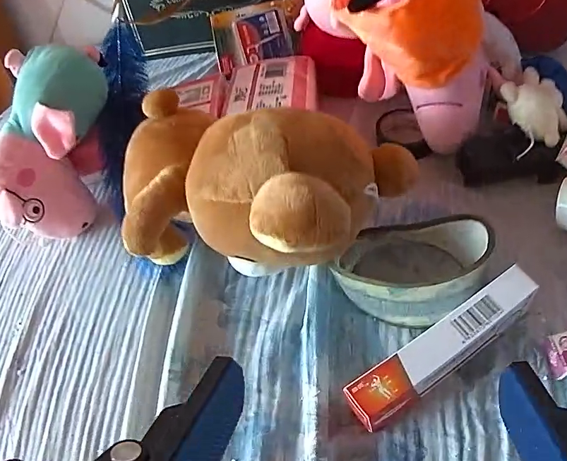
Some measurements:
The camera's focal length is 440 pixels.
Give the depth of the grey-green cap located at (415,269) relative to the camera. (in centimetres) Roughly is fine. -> Approximately 26 centimetres
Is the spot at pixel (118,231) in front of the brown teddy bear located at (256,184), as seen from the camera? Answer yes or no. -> No
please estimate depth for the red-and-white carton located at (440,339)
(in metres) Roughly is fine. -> Approximately 0.23 metres
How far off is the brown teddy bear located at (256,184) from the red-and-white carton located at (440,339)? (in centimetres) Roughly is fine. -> Approximately 13 centimetres
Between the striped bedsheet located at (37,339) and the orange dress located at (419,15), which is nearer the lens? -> The orange dress
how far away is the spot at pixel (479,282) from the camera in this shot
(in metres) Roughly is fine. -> Approximately 0.25 metres
